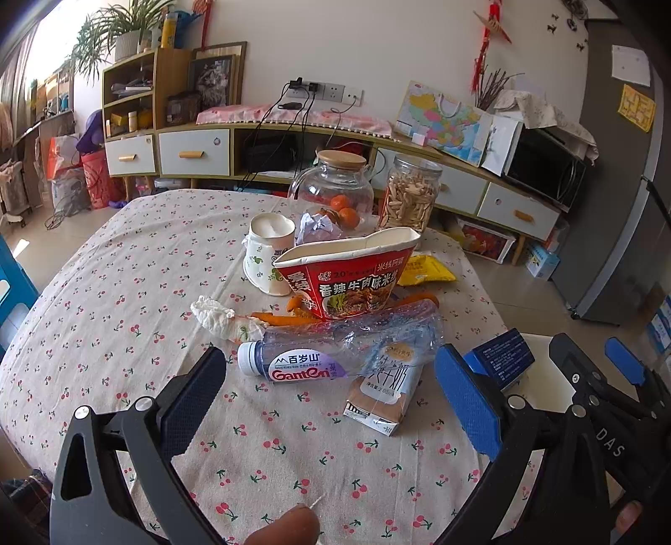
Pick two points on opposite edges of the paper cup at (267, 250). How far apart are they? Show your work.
Real span ≈ 9.8 cm
Edge pixels: (265, 292), (270, 212)
Span in the image = √((270 - 265)² + (292 - 212)²) = 80 px
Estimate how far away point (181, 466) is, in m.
0.143
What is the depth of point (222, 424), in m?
0.183
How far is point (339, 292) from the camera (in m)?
0.243
